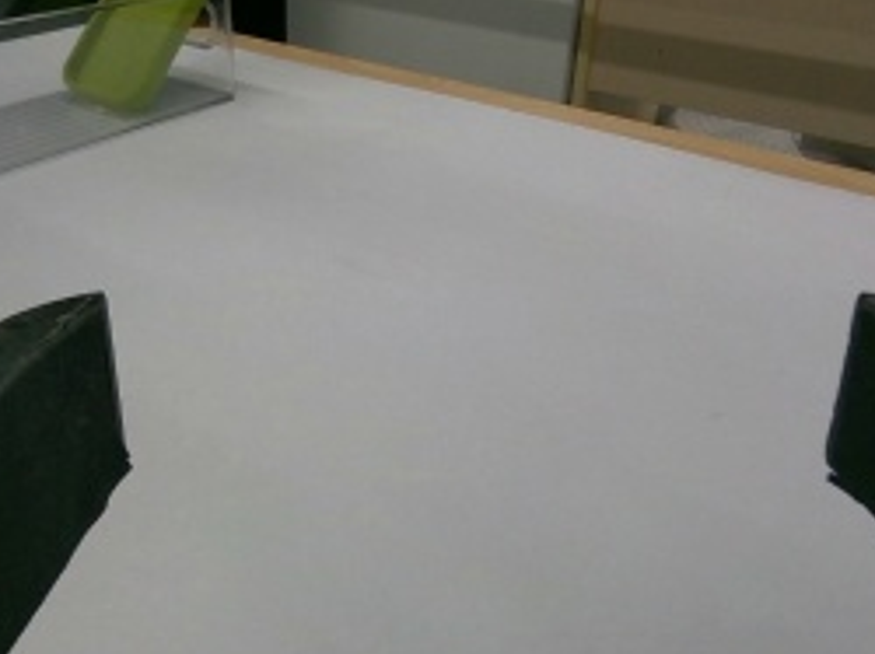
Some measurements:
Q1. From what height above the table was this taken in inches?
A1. 6.3 inches

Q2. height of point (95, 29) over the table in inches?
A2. 2.4 inches

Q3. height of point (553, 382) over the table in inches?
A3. 0.0 inches

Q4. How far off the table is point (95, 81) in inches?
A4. 1.4 inches

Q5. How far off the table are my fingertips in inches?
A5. 3.8 inches

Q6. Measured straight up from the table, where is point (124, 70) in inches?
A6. 1.4 inches

